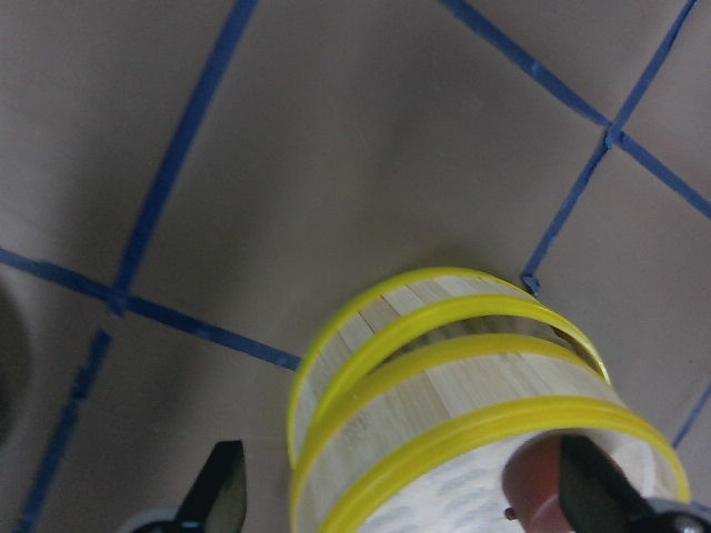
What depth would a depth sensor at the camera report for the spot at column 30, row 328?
0.289 m

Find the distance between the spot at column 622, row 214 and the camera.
0.383 m

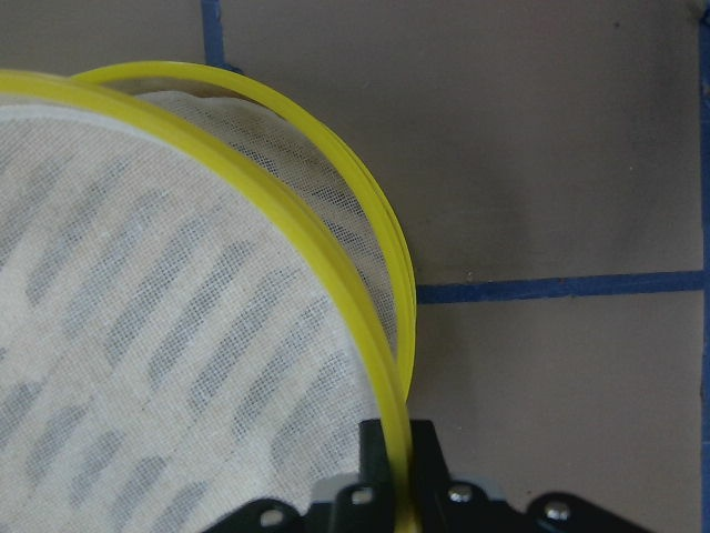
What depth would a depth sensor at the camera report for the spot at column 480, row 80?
0.255 m

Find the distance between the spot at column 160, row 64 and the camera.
0.210 m

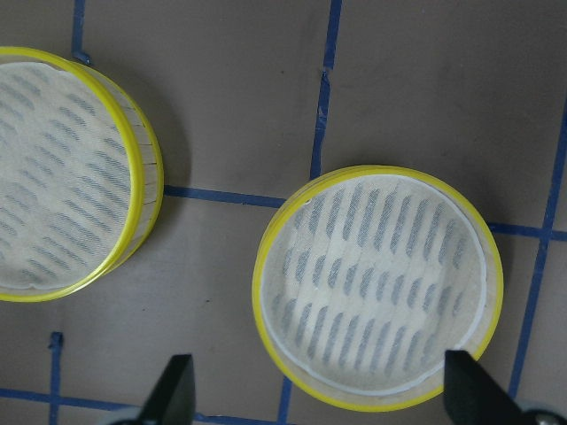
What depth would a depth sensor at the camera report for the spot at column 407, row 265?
0.391 m

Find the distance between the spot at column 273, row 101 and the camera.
0.398 m

